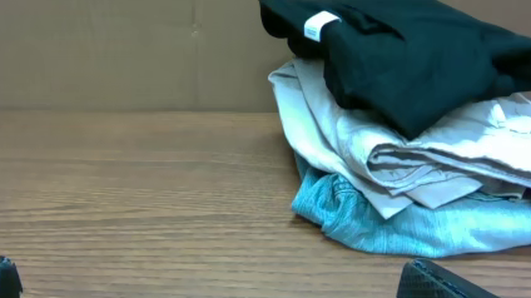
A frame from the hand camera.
gripper to the dark cloth at (x=418, y=59): go left or go right? Answer: right
In 3D, how far are the fingertips from the white tag at (x=324, y=18)? (in inches) Round it. Just the number. Answer: 13
how far is the dark cloth at (x=418, y=59) in front of gripper along the direction its pointing
(in inches) Round it. Just the number. Answer: 10
